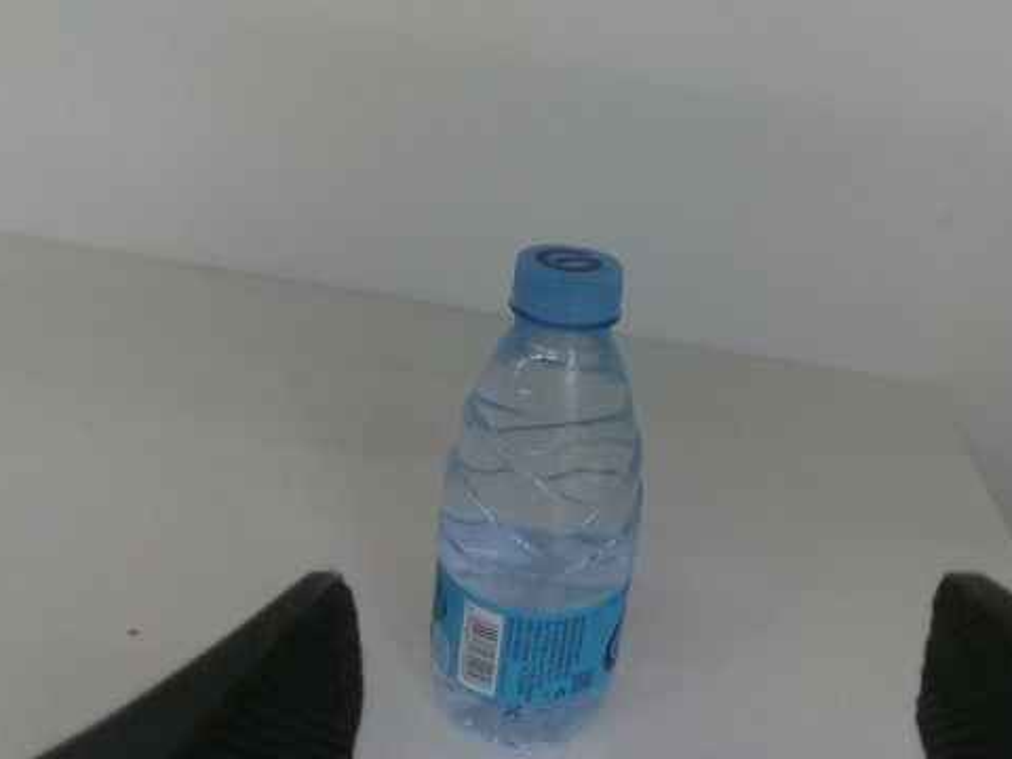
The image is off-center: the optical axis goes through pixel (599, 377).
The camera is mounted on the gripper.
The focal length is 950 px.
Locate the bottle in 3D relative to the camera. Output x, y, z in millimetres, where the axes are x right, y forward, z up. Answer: (-17, 277, -40)
